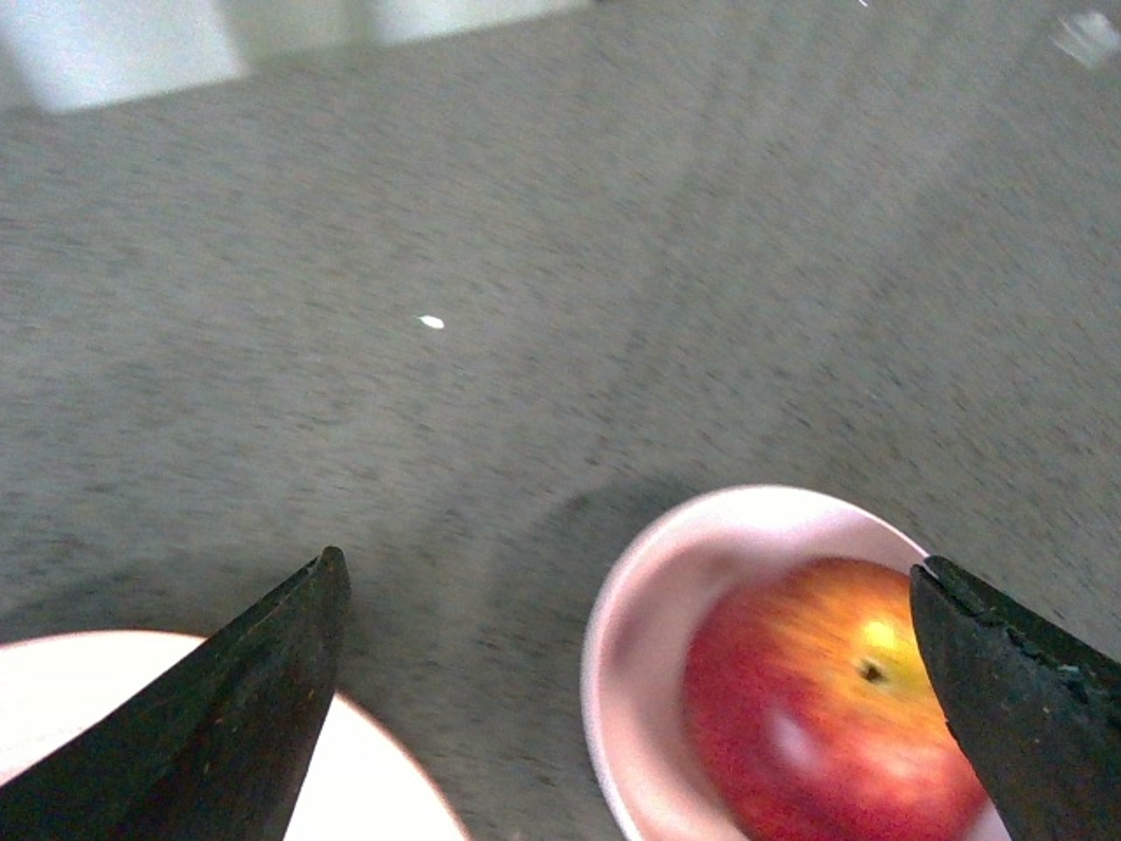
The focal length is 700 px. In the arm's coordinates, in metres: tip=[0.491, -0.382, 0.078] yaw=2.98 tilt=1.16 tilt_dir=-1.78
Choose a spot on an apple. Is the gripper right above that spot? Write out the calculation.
Apple: at (815, 722)
Going straight down, the gripper lands at: (524, 763)
Gap right in the image ≈ 0.059 m
Gap up in the image ≈ -0.003 m
Image right, in the arm's axes = (cos(yaw), sin(yaw)) = (cos(2.98), sin(2.98)) = (-0.987, 0.161)
Image up, in the arm's axes = (-sin(yaw), cos(yaw)) = (-0.161, -0.987)
Move = gap right × image right + gap up × image up = 0.059 × (-0.987, 0.161) + (-0.003) × (-0.161, -0.987) = (-0.058, 0.012) m
New position = tip + move = (0.491, -0.382) + (-0.058, 0.012) = (0.433, -0.370) m
Length of the move = √((-0.058)² + 0.012²) = 0.059 m
Lined up (within 0.02 m)? 0.059 ≥ 0.02, so no
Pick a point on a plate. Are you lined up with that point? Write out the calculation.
Plate: at (368, 789)
Going straight down, the gripper lands at: (524, 763)
Gap right in the image ≈ -0.043 m
Gap up in the image ≈ -0.011 m
Image right, in the arm's axes = (cos(yaw), sin(yaw)) = (cos(2.98), sin(2.98)) = (-0.987, 0.161)
Image up, in the arm's axes = (-sin(yaw), cos(yaw)) = (-0.161, -0.987)
Move = gap right × image right + gap up × image up = -0.043 × (-0.987, 0.161) + (-0.011) × (-0.161, -0.987) = (0.044, 0.004) m
New position = tip + move = (0.491, -0.382) + (0.044, 0.004) = (0.535, -0.378) m
Length of the move = √(0.044² + 0.004²) = 0.044 m
Lined up (within 0.02 m)? 0.044 ≥ 0.02, so no
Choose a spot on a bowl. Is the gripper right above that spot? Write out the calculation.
Bowl: at (733, 535)
Going straight down, the gripper lands at: (524, 763)
Gap right in the image ≈ 0.062 m
Gap up in the image ≈ 0.066 m
Image right, in the arm's axes = (cos(yaw), sin(yaw)) = (cos(2.98), sin(2.98)) = (-0.987, 0.161)
Image up, in the arm's axes = (-sin(yaw), cos(yaw)) = (-0.161, -0.987)
Move = gap right × image right + gap up × image up = 0.062 × (-0.987, 0.161) + 0.066 × (-0.161, -0.987) = (-0.072, -0.055) m
New position = tip + move = (0.491, -0.382) + (-0.072, -0.055) = (0.419, -0.437) m
Length of the move = √((-0.072)² + (-0.055)²) = 0.091 m
Lined up (within 0.02 m)? 0.091 ≥ 0.02, so no
